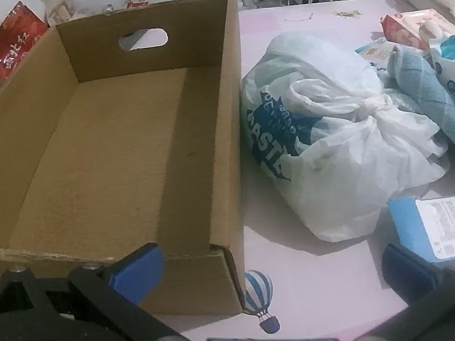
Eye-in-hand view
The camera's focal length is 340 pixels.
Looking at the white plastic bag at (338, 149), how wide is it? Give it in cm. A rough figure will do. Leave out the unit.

14

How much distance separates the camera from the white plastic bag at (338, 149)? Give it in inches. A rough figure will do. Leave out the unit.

10

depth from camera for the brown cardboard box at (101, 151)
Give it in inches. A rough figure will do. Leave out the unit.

14

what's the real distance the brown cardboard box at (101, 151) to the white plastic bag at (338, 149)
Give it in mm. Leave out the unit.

277

